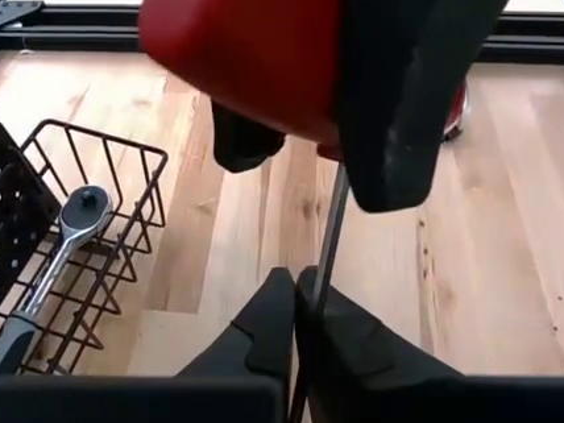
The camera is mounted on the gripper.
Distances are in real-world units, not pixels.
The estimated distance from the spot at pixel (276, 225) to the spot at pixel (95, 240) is 6.0 inches.
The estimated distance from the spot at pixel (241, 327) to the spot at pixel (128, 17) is 22.4 inches.
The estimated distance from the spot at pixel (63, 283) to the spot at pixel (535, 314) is 14.5 inches.
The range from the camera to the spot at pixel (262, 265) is 13.8 inches.
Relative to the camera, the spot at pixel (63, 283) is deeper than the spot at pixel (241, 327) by 10.4 inches.
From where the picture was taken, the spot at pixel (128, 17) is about 21.1 inches away.
